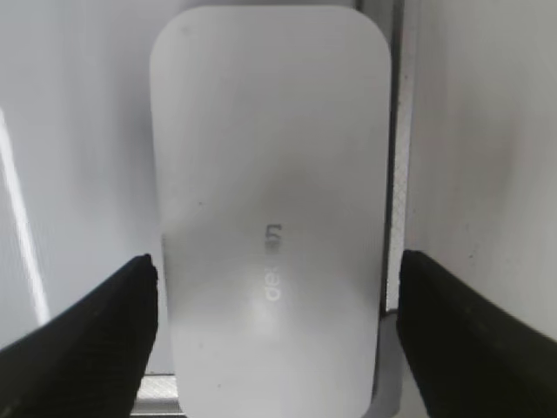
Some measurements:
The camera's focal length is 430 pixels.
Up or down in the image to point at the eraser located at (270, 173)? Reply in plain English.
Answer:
Head up to aim at the eraser.
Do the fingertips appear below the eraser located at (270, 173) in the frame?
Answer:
Yes.
